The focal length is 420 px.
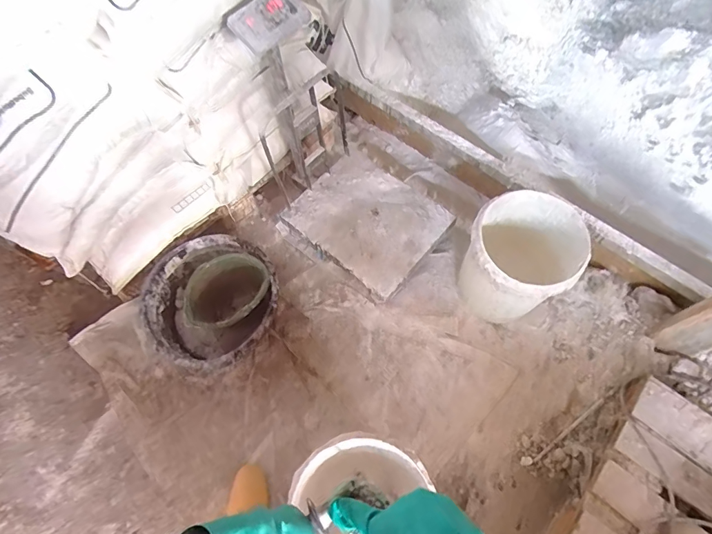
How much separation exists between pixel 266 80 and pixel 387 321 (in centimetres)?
88.5

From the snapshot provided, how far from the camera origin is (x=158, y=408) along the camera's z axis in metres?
1.332

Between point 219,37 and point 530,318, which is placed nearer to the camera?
point 219,37

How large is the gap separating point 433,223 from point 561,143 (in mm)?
780

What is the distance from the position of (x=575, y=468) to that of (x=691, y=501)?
0.890ft

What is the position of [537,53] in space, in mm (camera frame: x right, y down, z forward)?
(881, -1034, 2028)

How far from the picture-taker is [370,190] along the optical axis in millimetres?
1553

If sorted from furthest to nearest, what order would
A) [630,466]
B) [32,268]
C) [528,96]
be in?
[528,96], [32,268], [630,466]

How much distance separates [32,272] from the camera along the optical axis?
1.551 metres

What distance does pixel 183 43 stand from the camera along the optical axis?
42.14 inches

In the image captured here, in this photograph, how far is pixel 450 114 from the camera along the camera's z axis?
1709 mm

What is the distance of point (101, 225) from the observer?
1.240 metres

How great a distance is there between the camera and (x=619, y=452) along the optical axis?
1.117 meters

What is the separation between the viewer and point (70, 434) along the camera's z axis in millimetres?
1295

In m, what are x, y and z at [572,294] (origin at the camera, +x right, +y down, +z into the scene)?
(0.768, 0.099, 1.482)

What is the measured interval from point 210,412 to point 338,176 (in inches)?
37.50

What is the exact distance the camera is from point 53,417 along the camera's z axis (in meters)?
1.320

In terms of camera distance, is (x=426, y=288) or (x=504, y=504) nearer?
(x=504, y=504)

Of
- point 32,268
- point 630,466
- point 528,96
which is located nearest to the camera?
point 630,466

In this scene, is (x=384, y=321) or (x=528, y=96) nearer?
(x=384, y=321)

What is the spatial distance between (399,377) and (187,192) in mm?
926

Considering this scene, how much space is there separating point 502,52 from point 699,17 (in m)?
0.958

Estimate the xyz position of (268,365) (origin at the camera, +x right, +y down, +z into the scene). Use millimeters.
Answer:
(-289, 323, 1375)
